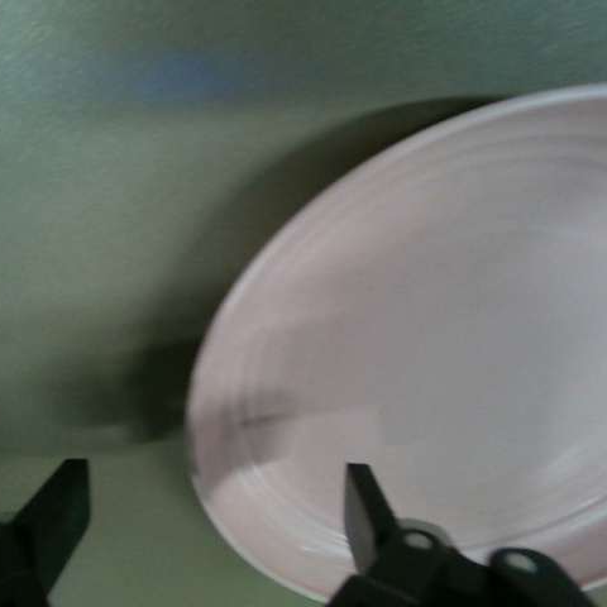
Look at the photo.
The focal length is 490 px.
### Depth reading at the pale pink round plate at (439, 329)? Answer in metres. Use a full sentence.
From the lens, the pale pink round plate is about 0.155m away.

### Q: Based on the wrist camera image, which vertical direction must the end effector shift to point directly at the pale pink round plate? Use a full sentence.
In the wrist camera image, pointing straight at the pale pink round plate requires the gripper to move up.

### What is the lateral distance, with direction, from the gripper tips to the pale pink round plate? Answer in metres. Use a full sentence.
The lateral offset of the pale pink round plate from the gripper fingertips is 0.071m right.

